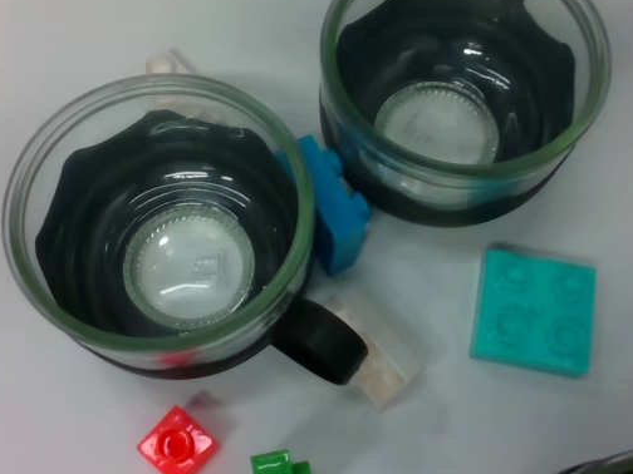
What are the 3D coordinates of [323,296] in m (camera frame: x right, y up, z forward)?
(0.002, -0.018, 0.229)

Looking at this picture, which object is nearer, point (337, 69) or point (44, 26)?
point (337, 69)

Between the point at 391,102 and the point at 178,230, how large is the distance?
0.080 metres

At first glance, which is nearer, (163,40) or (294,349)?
(294,349)

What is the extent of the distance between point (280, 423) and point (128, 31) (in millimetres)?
141

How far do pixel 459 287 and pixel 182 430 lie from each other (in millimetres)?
90

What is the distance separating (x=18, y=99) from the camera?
250mm

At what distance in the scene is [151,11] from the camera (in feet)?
0.860

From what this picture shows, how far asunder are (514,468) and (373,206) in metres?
0.086

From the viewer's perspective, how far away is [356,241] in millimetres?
207

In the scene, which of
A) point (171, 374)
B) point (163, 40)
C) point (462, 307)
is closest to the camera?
point (171, 374)

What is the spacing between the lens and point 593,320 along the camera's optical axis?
0.226 m

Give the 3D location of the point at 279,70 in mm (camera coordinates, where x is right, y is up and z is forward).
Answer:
(-12, 55, 254)

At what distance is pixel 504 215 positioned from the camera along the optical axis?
237 millimetres

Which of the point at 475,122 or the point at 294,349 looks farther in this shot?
the point at 475,122

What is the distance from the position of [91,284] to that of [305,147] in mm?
71

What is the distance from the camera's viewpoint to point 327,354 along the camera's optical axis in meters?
0.190

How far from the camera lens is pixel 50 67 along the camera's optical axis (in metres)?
0.255

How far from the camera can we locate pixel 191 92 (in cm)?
20.6

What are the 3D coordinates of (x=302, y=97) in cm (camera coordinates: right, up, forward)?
(-0.5, 4.6, 25.1)

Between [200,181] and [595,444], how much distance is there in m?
0.135

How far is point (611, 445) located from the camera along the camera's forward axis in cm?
21.4

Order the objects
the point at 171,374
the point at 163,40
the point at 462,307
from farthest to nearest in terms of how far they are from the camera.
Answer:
1. the point at 163,40
2. the point at 462,307
3. the point at 171,374
